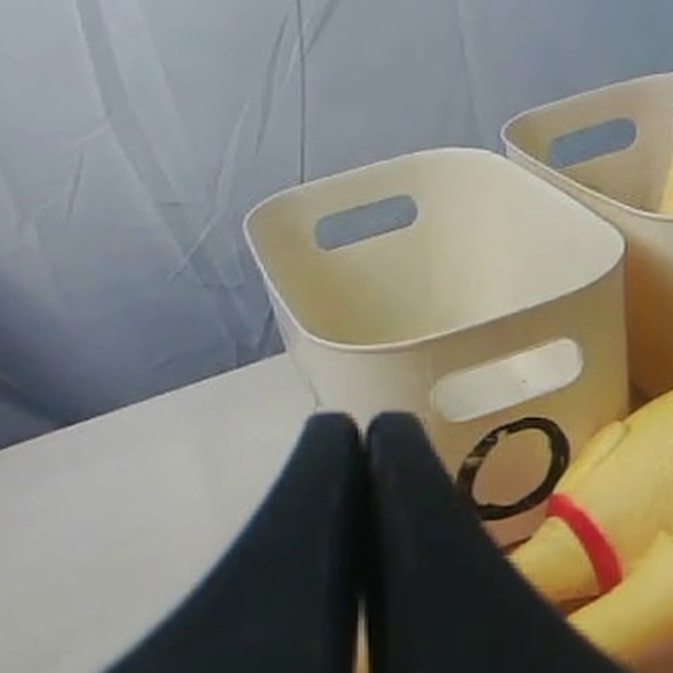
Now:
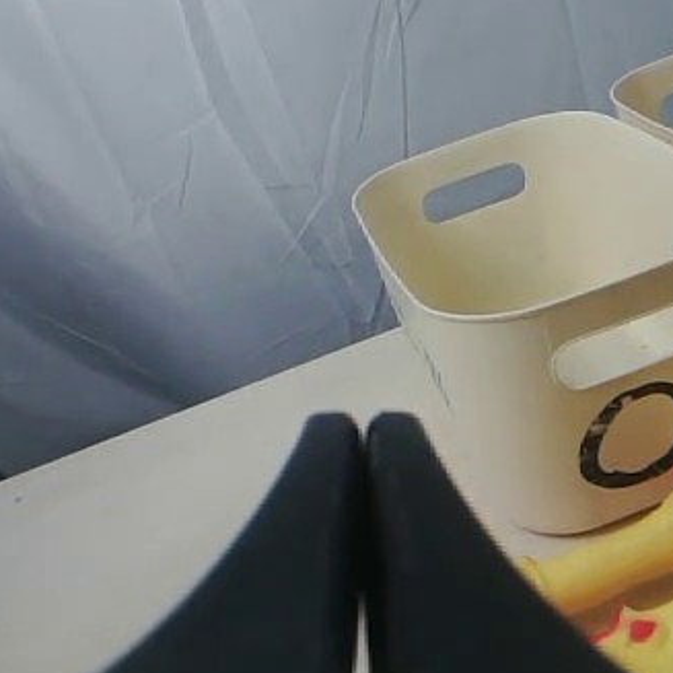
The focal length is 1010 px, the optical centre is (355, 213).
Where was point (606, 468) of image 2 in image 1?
[480, 500]
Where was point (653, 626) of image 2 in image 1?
hidden
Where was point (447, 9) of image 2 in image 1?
[349, 38]
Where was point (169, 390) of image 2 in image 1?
[46, 406]
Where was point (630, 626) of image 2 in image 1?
hidden
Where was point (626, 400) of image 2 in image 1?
[502, 434]
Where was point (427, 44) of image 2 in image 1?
[327, 71]
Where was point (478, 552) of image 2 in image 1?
on the gripper
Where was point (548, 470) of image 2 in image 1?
hidden
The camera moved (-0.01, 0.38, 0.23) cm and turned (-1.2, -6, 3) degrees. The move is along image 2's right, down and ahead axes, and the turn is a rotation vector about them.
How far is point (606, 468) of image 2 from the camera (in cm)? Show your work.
In image 1: (480, 500)
Lens distortion: small
Without the rotation = (480, 500) rotated by (1.2, 6, -3) degrees = (603, 473)
Parallax in y = 473 - 468 = 5 px, too small to triangulate
Estimated depth ~ 50.3 cm
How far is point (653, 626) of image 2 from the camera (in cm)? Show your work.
In image 1: hidden, so can't triangulate
Estimated depth ~ 42.4 cm
